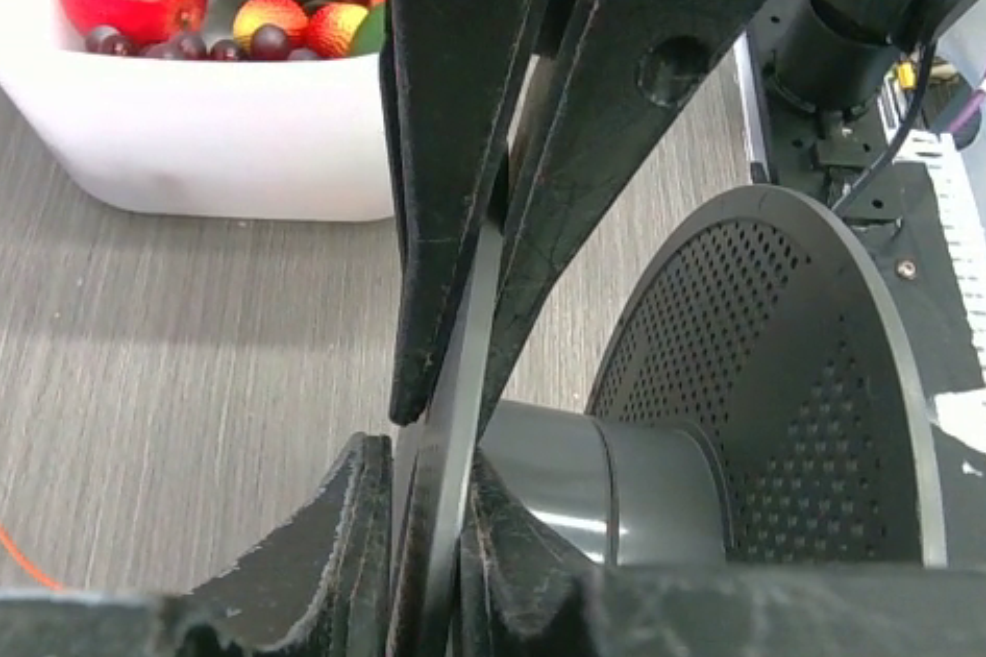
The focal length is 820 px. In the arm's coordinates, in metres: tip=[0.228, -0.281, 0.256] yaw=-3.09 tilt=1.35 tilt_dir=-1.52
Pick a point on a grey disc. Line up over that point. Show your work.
Grey disc: at (759, 336)
Going straight down, the gripper lands at: (417, 457)
Error right in the image ≈ 0.068 m
Error up in the image ≈ 0.026 m
Image right, in the arm's axes = (cos(yaw), sin(yaw)) = (cos(-3.09), sin(-3.09)) = (-0.999, -0.052)
Image up, in the arm's axes = (-sin(yaw), cos(yaw)) = (0.052, -0.999)
Move = error right · image right + error up · image up = 0.068 · (-0.999, -0.052) + 0.026 · (0.052, -0.999) = (-0.067, -0.030) m
New position = tip + move = (0.228, -0.281) + (-0.067, -0.030) = (0.161, -0.311) m
Length of the move = √((-0.067)² + (-0.030)²) = 0.073 m
Already lined up (within 0.02 m)? 0.073 ≥ 0.02, so no
